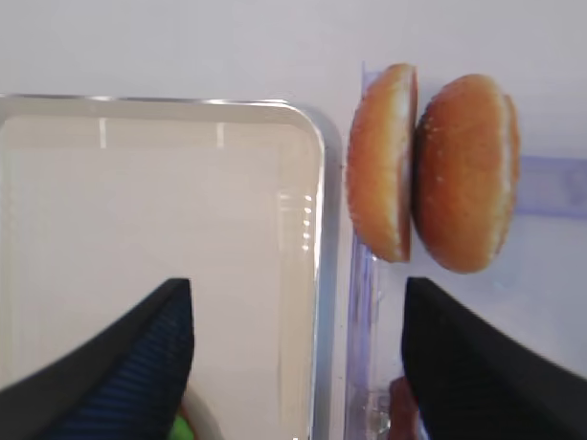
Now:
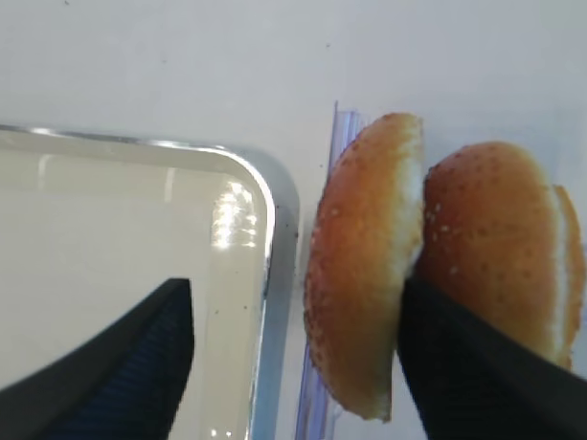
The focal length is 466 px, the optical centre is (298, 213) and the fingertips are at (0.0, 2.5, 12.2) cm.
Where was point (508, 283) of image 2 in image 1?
[471, 153]
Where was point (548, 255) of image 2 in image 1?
[494, 133]
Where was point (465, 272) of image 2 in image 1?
[447, 152]
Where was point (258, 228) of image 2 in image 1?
[313, 163]
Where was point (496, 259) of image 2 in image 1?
[464, 140]
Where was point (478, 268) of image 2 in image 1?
[453, 147]
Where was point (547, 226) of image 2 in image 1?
[494, 116]
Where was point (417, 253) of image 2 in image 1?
[406, 145]
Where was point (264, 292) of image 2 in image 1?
[320, 208]
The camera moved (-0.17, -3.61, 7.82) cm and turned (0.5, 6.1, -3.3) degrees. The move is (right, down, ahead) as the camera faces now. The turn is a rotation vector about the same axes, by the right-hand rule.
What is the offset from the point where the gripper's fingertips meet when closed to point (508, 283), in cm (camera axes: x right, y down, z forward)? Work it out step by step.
Match in image 1: (471, 153)
Lens distortion: small
Without the rotation = (471, 153) rotated by (-0.5, -6.1, 3.3) degrees = (419, 167)
Disparity in y = 167 - 283 = -116 px
Pixels from centre = 167 - 213 = -46 px
Depth = (focal length × move down - pixels from centre × move ahead) / disparity = (466 × (-3.61) - (-46) × 7.82) / (-116) = (-1682.26 - (-359.72)) / (-116) = -1322.54 / (-116) = 11.4 cm
Right of the camera = (x - centre x) × depth / focal length = (508 - 298) × 11.4 / 466 = 5.1 cm
Down from the camera = (y - centre y) × depth / focal length = (283 - 213) × 11.4 / 466 = 1.7 cm
From the fingertips = (right, down, depth) - fingertips = (5.1, 1.7, 11.4) - (0.0, 2.5, 12.2) = (5.1, -0.8, -0.8) cm
If I closed now, would that point be between the fingertips? no
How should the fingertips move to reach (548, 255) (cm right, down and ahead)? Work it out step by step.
Match in image 1: (494, 133)
Lens distortion: small
Without the rotation = (494, 133) rotated by (-0.5, -6.1, 3.3) degrees = (442, 150)
Disparity in x = 442 - 548 = -106 px
Pixels from centre = 442 - 298 = 144 px
Depth = (focal length × move right - pixels from centre × move ahead) / disparity = (466 × (-0.17) - 144 × 7.82) / (-106) = (-79.22 - 1126.08) / (-106) = -1205.3 / (-106) = 11.4 cm
Right of the camera = (x - centre x) × depth / focal length = (548 - 298) × 11.4 / 466 = 6.1 cm
Down from the camera = (y - centre y) × depth / focal length = (255 - 213) × 11.4 / 466 = 1.0 cm
From the fingertips = (right, down, depth) - fingertips = (6.1, 1.0, 11.4) - (0.0, 2.5, 12.2) = (6.1, -1.5, -0.8) cm
If I closed now, would that point be between the fingertips? no
